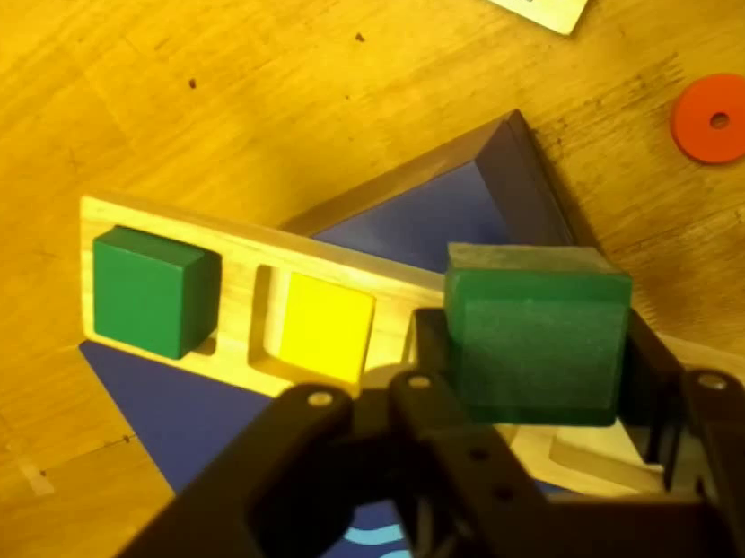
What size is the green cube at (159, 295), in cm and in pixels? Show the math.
Actual size ≈ 3.8 cm
Edges: (94, 278), (216, 311)
Size in pixels = √((216 − 94)² + (311 − 278)²) = 126 px
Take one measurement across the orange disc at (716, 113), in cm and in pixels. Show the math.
Actual size ≈ 3.7 cm
Edges: (699, 79), (739, 158)
Size in pixels = √((739 − 699)² + (158 − 79)²) = 89 px
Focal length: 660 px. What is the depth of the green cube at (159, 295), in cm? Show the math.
Distance = focal length × actual size ÷ size in pixels = 660 × 3.8 ÷ 126 = 19.9 cm
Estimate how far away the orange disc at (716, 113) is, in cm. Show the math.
Distance = focal length × actual size ÷ size in pixels = 660 × 3.7 ÷ 89 = 27.4 cm
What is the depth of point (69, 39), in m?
0.342
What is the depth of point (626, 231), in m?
0.307
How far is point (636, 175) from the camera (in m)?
0.297
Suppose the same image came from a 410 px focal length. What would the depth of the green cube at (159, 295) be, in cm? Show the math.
Distance = focal length × actual size ÷ size in pixels = 410 × 3.8 ÷ 126 = 12.4 cm
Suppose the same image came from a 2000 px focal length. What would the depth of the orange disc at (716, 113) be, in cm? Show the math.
Distance = focal length × actual size ÷ size in pixels = 2000 × 3.7 ÷ 89 = 83.1 cm
